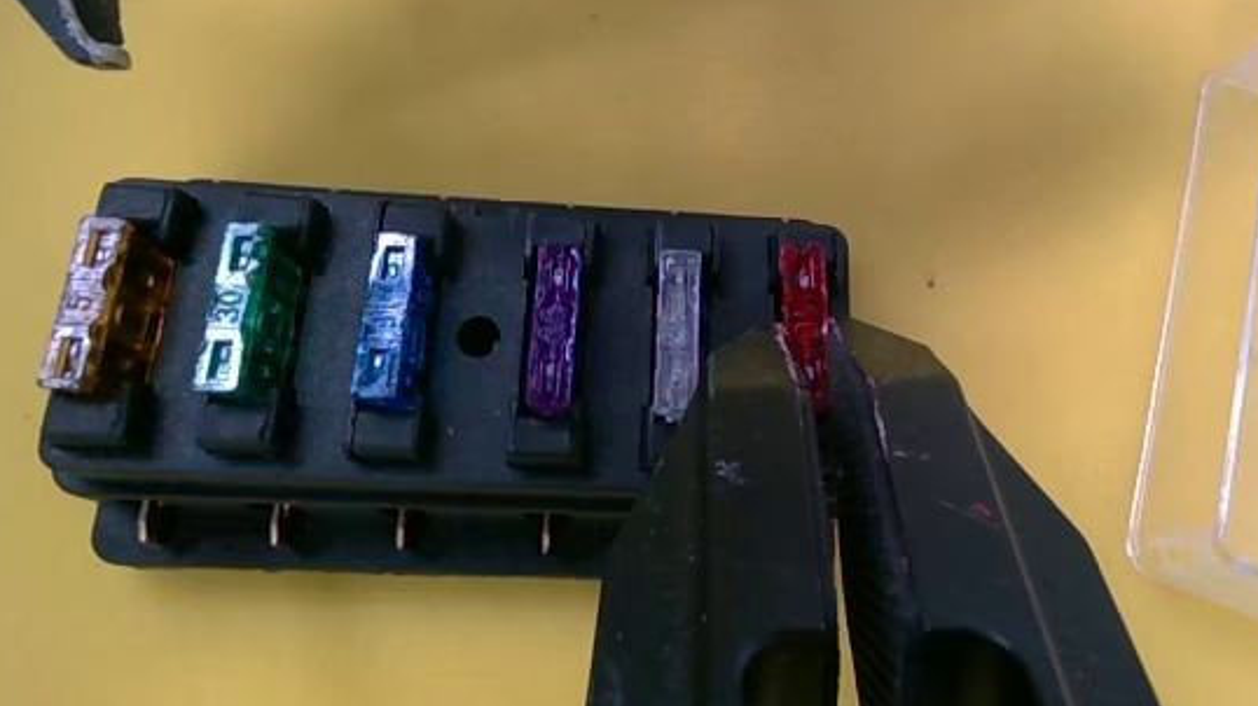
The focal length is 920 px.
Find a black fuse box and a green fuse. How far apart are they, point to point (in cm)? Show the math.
Black fuse box: at (300, 475), depth ≈ 10.3 cm
Green fuse: at (244, 363), depth ≈ 9.9 cm
Offset across the image ≈ 1.4 cm
Depth offset = 10.3 − 9.9 = 0.4 cm
Total distance = √(offset across the image² + depth offset²) = √(1.4² + 0.4²) = 1.5 cm
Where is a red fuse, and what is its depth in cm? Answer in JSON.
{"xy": [800, 262], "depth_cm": 11.2}
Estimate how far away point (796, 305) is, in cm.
10.9
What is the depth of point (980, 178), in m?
0.154
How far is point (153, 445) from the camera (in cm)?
10.1
